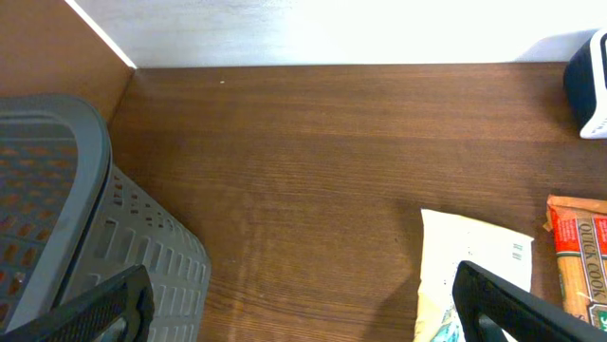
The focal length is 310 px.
Estimate the left/right move needed to align the gripper with the grey basket @ <77, 218>. I need it in inches. Answer: Left by 5.0 inches
distance from camera to the grey basket @ <77, 218> in inches? Answer: 6.7 inches
